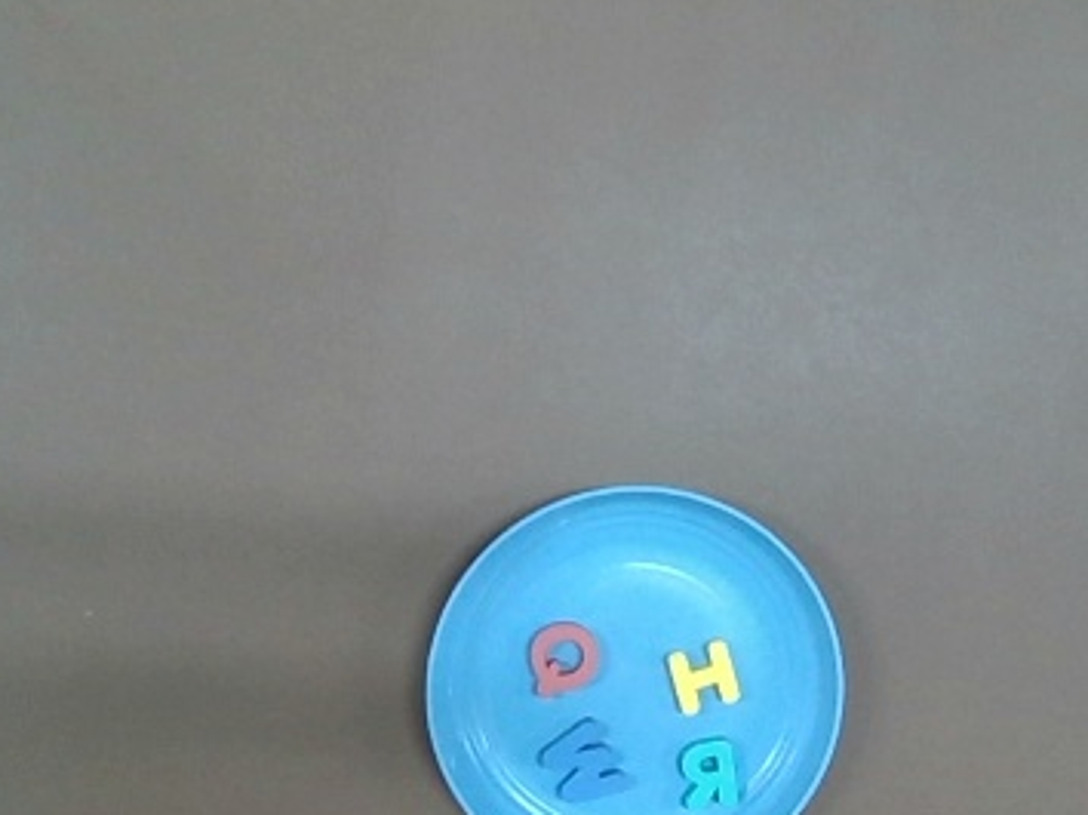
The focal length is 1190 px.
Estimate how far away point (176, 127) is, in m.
0.54
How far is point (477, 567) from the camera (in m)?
0.55
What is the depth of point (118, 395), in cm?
55.0
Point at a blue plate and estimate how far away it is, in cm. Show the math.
Pixel: (634, 564)
Opposite edges: (425, 690), (846, 690)
Span in the image = 846 − 425 = 421 px
Actual span ≈ 19.8 cm
Depth = focal length × actual span ÷ span in the image = 1190 × 19.8 ÷ 421 = 56.0 cm
